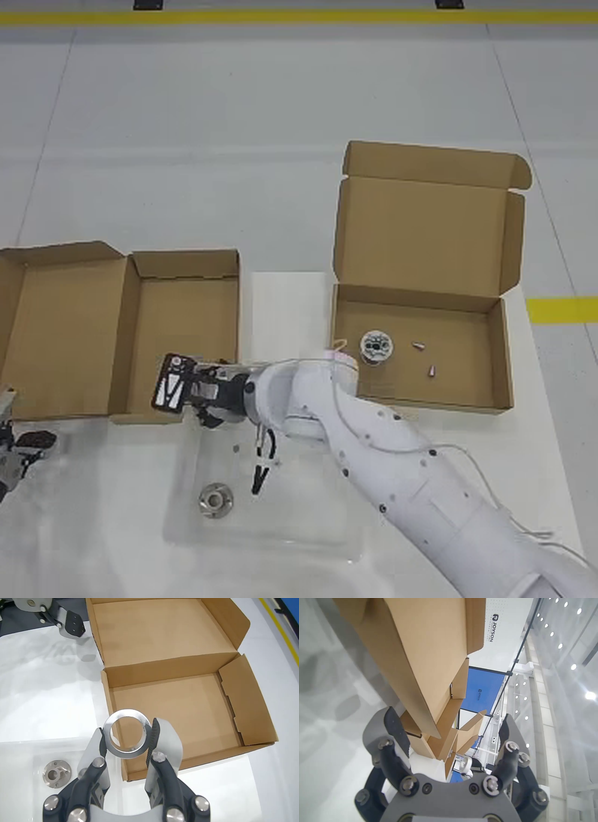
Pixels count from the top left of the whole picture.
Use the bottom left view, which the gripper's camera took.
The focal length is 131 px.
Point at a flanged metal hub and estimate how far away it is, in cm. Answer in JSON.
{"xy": [57, 774], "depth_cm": 26.0}
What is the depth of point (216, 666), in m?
0.317
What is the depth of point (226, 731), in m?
0.310
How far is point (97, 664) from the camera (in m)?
0.334
